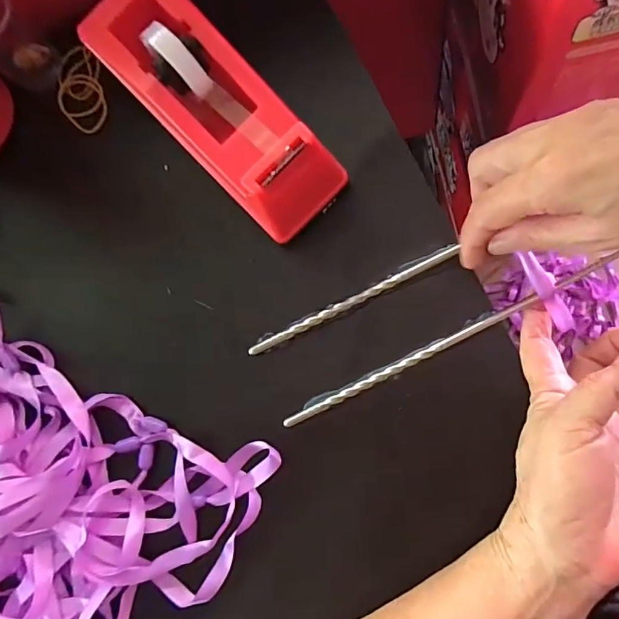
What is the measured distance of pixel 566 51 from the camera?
11.20 inches

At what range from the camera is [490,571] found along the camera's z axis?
0.703ft

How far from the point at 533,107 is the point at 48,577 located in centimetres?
43.9

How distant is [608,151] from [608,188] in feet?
0.048

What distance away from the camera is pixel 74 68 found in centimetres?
36.7

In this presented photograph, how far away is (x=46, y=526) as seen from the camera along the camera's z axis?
29.5 cm

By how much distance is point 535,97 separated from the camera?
0.315m

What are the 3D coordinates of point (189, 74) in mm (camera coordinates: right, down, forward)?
(-60, -121, 256)

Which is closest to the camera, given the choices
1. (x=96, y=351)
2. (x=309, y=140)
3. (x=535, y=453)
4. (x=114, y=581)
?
(x=535, y=453)

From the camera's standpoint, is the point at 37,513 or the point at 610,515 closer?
the point at 610,515

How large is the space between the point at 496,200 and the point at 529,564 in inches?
6.77

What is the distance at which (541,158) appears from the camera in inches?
7.97

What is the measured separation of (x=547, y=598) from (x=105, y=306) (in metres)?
0.360

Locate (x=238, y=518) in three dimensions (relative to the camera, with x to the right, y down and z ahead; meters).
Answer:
(-0.041, 0.125, 0.282)

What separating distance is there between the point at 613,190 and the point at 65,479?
0.333 meters

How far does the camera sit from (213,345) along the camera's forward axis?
384 millimetres

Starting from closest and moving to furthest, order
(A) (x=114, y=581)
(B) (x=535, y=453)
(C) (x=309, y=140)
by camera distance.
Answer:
(B) (x=535, y=453)
(C) (x=309, y=140)
(A) (x=114, y=581)

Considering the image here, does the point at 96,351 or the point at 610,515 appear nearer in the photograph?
the point at 610,515

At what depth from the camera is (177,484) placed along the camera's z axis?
0.291m

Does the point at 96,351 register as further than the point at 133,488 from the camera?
Yes

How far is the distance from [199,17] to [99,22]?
0.189ft

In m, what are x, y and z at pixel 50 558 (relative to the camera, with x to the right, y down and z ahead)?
(-0.158, 0.154, 0.302)

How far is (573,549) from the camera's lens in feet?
0.646
